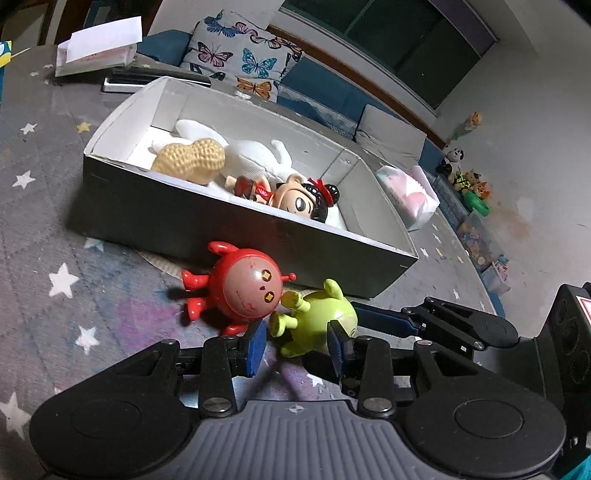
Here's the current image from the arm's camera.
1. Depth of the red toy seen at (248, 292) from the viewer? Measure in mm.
Estimated at 160 mm.
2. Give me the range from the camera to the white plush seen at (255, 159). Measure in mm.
About 247 mm.
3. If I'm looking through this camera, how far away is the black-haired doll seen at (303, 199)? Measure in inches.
It's roughly 8.7 in from the lens.
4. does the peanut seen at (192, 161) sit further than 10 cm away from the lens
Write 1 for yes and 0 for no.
1
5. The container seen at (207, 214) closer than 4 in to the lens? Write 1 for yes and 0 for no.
0
